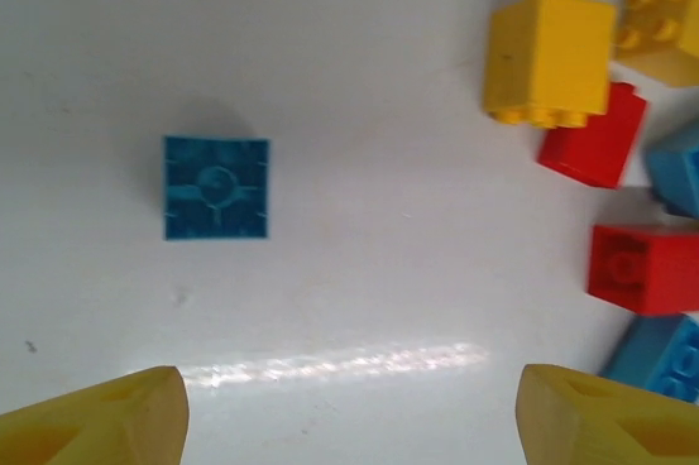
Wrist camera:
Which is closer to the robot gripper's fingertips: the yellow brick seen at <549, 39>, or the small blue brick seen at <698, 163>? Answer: The yellow brick.
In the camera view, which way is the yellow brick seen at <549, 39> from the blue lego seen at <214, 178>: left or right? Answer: Right.
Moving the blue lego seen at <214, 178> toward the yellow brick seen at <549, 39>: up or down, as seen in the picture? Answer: Up.
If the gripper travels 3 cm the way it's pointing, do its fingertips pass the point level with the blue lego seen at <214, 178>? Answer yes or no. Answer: No.
